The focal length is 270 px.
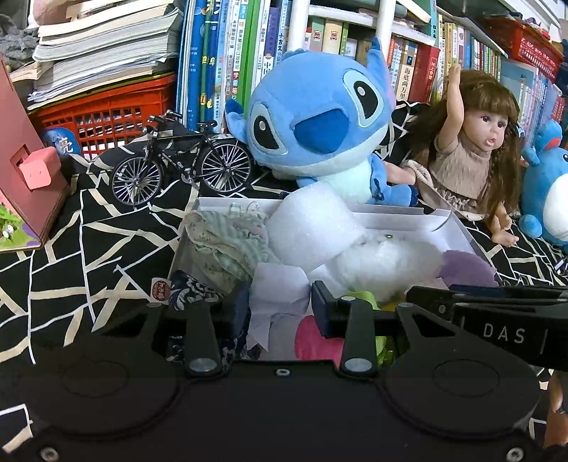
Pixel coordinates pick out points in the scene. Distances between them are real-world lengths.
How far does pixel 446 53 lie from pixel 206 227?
483 mm

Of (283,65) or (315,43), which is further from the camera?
(315,43)

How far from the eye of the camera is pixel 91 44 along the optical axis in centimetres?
18.9

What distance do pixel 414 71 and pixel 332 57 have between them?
0.214 m

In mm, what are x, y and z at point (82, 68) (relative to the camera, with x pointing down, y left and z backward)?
(-184, 236, -204)

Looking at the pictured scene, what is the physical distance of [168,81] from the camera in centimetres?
25.2

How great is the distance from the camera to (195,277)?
18.2 centimetres

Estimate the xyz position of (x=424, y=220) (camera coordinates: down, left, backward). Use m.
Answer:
(-0.005, -0.168, -0.281)

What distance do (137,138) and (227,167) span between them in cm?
11.8

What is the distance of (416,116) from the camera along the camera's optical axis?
327 millimetres

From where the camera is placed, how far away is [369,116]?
0.709ft

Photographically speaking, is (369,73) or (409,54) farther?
(409,54)

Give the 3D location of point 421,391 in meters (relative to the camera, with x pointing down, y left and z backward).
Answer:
(0.036, -0.030, -0.044)

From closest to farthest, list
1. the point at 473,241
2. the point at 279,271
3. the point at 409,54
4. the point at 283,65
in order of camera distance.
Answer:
the point at 279,271 < the point at 283,65 < the point at 473,241 < the point at 409,54

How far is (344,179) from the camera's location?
0.266m

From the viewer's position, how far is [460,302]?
4.17 inches

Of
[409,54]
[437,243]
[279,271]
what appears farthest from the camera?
[409,54]

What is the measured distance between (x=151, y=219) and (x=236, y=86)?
0.191 m

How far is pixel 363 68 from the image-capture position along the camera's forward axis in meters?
0.217

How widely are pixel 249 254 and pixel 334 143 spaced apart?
120 millimetres

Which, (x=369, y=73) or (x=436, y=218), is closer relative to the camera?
(x=369, y=73)

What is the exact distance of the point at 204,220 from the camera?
0.617 ft

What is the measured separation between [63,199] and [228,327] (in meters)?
0.331
